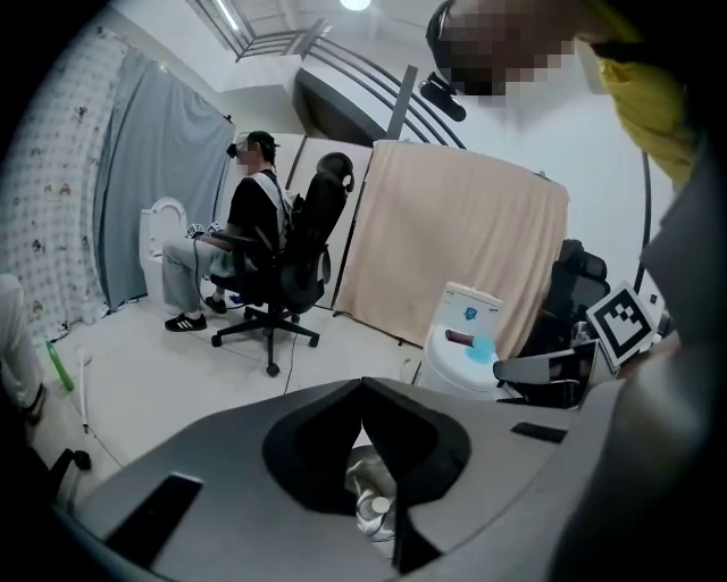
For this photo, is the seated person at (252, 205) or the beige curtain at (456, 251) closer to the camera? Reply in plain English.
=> The seated person sits closer.
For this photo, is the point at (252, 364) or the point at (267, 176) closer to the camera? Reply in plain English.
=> The point at (267, 176) sits closer.
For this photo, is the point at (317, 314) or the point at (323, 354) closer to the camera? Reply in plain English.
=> The point at (323, 354) sits closer.
